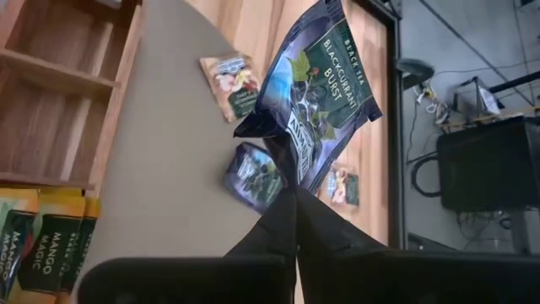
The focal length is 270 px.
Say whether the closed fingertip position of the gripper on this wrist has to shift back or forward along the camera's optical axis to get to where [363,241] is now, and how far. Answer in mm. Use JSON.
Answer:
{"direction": "back", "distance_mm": 45}

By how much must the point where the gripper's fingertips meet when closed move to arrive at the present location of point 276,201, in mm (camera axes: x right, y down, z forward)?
(-8, -3, -19)

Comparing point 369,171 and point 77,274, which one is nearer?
point 77,274

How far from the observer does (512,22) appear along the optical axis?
4187mm

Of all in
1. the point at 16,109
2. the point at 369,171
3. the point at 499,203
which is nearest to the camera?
the point at 16,109

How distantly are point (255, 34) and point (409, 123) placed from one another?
2.045 m

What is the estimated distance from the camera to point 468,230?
214.5 centimetres

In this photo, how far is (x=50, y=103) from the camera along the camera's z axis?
21.1cm

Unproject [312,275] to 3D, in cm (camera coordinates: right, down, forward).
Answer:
(1.3, 3.4, 7.6)

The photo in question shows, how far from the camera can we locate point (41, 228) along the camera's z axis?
160 millimetres

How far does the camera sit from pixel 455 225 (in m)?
2.059

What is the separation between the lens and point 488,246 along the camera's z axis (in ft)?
7.403

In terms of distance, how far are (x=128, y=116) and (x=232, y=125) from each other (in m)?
0.104

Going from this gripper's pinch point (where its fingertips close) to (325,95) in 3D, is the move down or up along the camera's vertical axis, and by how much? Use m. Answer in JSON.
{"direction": "up", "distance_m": 0.045}

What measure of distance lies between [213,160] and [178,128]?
0.155 feet

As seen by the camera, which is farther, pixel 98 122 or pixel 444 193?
pixel 444 193

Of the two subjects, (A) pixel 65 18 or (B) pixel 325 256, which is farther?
(A) pixel 65 18

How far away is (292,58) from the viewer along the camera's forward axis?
0.369ft

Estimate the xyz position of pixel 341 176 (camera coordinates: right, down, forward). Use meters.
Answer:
(0.101, 0.031, 0.375)

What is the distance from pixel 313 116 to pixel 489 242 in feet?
9.657

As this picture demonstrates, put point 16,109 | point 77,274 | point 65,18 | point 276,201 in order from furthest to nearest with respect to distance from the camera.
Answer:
1. point 65,18
2. point 16,109
3. point 77,274
4. point 276,201

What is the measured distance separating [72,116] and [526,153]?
2.260 meters

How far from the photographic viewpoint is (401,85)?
487mm

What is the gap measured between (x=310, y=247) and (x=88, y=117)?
0.731ft

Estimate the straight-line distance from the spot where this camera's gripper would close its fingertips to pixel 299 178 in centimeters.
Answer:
1.0

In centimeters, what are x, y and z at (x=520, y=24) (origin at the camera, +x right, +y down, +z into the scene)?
(406.6, -208.1, 436.2)

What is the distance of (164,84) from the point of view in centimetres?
27.3
